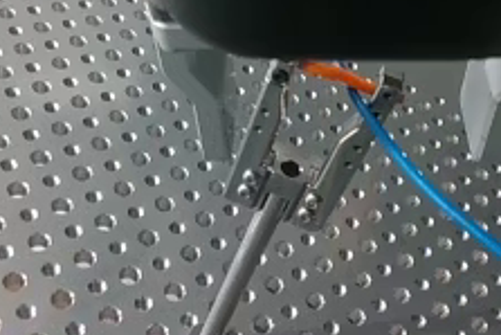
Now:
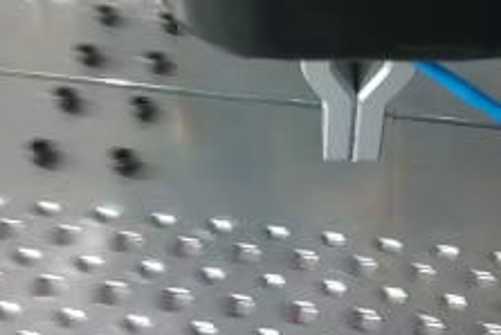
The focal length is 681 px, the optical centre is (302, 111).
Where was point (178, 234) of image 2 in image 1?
out of view
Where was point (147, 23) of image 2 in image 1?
out of view
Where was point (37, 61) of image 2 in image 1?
out of view
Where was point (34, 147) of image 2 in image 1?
out of view
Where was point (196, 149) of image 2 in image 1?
out of view
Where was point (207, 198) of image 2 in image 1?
out of view
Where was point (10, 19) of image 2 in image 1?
out of view
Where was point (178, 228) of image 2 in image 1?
out of view
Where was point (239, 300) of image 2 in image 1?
out of view
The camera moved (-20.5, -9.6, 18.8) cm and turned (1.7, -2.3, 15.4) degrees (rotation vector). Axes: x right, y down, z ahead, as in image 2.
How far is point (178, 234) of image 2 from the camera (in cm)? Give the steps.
Match in image 1: out of view, so can't triangulate
Estimated depth ~ 23.6 cm
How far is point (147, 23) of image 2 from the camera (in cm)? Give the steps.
Match in image 1: out of view, so can't triangulate
Estimated depth ~ 32.4 cm
